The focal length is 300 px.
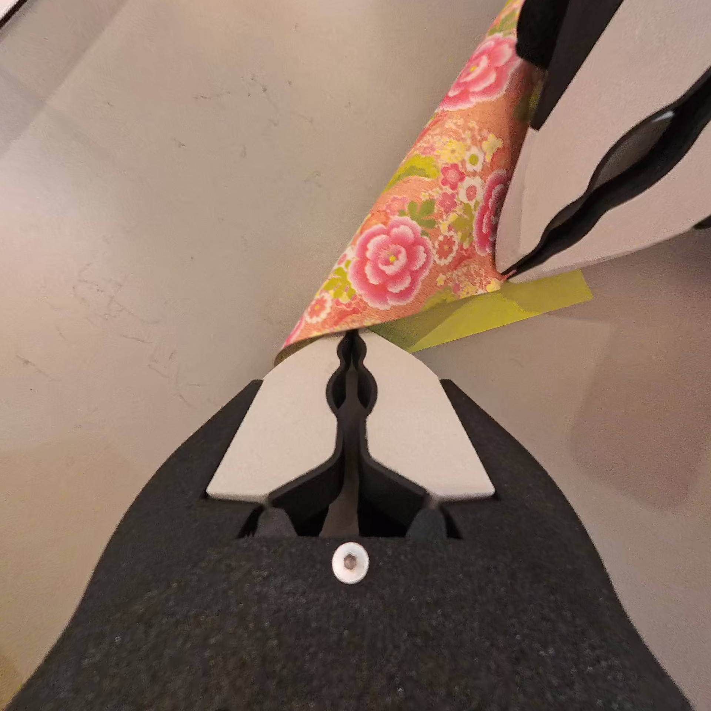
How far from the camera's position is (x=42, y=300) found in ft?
0.533

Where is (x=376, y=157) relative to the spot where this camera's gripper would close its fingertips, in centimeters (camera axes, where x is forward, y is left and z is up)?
(1.5, -1.2, 9.5)

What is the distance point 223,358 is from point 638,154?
22.9 centimetres

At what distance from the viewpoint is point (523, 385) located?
137 millimetres

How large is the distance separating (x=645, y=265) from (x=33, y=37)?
0.377 m

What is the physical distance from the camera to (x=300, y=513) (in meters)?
0.069

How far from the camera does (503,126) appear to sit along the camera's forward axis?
0.118 metres

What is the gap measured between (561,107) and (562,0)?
26mm

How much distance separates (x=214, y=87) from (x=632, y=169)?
210 mm

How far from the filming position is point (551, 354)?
0.452ft

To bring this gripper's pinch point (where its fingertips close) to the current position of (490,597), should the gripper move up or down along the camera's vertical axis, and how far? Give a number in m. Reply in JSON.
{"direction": "down", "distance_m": 0.046}

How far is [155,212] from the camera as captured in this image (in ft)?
0.540

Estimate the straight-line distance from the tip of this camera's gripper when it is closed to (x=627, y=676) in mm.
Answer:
122

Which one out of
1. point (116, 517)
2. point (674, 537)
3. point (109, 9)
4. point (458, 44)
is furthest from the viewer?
point (109, 9)

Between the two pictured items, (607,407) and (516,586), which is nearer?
(516,586)

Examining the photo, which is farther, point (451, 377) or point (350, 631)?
point (451, 377)

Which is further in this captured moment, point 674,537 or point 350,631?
point 674,537

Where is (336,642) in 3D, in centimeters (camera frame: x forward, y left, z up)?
(4.1, 0.3, -3.9)

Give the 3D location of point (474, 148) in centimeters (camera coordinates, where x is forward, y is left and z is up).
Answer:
(11.6, -4.6, 8.1)

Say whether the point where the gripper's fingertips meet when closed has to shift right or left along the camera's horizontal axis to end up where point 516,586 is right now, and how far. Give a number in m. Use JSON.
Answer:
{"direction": "right", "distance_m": 0.026}

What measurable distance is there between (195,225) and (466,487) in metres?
0.178

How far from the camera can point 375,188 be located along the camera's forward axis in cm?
15.6

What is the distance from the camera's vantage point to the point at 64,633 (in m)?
0.045

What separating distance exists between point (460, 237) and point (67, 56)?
0.874ft

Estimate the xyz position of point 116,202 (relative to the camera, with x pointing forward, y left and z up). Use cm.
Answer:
(16.7, 13.4, 8.6)

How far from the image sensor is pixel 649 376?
13.3 centimetres

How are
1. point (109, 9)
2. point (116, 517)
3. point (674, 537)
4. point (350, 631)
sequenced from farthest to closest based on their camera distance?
point (109, 9) → point (116, 517) → point (674, 537) → point (350, 631)
